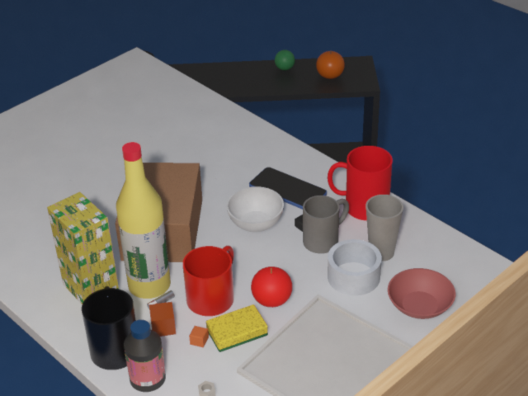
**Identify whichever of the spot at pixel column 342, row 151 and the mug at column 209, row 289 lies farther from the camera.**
The spot at pixel column 342, row 151

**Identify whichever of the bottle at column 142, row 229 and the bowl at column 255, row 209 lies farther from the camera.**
The bowl

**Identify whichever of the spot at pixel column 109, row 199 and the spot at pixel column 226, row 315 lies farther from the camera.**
The spot at pixel column 109, row 199

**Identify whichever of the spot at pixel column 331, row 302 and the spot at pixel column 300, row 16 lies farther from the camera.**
The spot at pixel column 300, row 16

